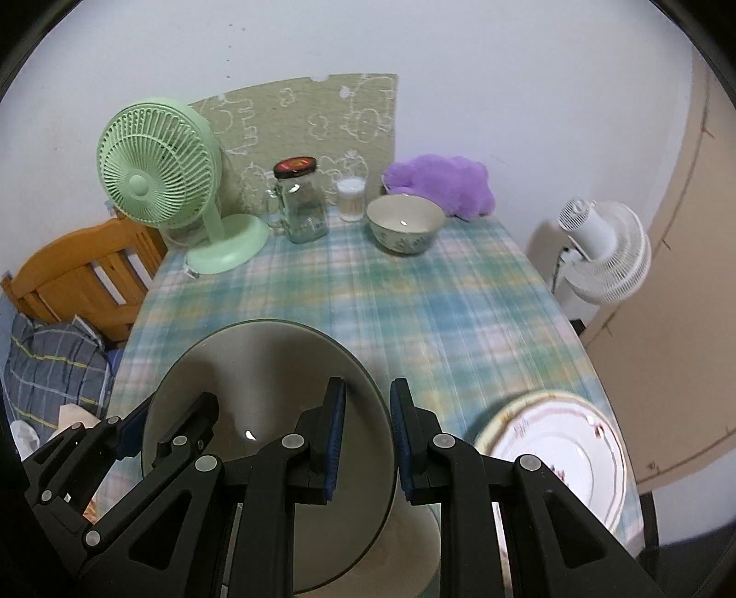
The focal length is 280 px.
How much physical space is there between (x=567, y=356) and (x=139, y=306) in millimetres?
1018

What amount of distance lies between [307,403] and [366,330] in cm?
22.7

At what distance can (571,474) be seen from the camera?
0.661ft

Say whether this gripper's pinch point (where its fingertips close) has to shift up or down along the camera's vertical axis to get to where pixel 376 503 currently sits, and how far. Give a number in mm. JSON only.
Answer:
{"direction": "down", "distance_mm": 32}

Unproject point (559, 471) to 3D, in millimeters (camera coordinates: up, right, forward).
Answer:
(-161, 199, 207)

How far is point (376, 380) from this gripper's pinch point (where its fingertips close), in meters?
0.191

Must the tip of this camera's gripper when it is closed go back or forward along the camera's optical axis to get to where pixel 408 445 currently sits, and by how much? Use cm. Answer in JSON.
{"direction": "back", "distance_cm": 5.1}

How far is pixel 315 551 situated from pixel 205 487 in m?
0.074

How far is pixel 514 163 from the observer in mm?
531

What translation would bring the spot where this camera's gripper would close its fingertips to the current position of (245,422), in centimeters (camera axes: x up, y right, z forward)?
(-2.5, -7.0, 1.5)

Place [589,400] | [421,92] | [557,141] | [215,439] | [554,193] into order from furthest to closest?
[554,193]
[557,141]
[421,92]
[589,400]
[215,439]

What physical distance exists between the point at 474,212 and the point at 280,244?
0.377m

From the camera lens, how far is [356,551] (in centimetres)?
7.6

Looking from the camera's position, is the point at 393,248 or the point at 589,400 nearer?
the point at 589,400

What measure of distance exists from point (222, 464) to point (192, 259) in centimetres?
49.5

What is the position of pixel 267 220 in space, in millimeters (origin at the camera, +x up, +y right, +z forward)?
(197, -205, 545)

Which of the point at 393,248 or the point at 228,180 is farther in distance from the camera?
the point at 228,180

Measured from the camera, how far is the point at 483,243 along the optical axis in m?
0.481

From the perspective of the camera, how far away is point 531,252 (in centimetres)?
75.7

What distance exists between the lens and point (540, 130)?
18.05 inches

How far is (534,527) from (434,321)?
332 mm

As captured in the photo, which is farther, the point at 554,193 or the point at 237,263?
the point at 554,193

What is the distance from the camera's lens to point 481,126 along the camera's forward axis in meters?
0.461

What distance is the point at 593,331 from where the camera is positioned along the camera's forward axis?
106.4 cm

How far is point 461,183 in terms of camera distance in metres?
0.477

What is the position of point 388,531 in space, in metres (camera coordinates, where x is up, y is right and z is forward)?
(-0.202, 0.021, 0.207)

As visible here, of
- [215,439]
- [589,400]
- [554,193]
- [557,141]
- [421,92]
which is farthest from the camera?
[554,193]
